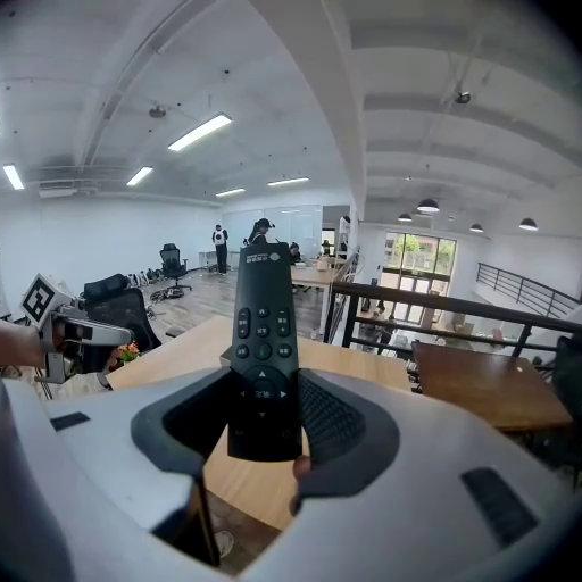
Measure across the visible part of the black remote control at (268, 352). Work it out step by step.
True size ≈ 4.0 cm
Edges: (232, 352), (297, 352)
Apparent size = 297 - 232 = 65 px
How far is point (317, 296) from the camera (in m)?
3.714
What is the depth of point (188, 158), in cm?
372.4
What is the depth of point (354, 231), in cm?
467.8
